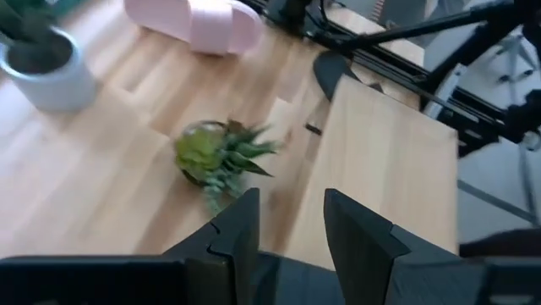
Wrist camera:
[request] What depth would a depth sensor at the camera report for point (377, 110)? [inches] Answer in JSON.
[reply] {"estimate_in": 15.7}
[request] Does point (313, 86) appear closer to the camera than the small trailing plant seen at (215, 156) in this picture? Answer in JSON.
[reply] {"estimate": false}
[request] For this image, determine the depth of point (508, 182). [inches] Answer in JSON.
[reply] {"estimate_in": 77.4}
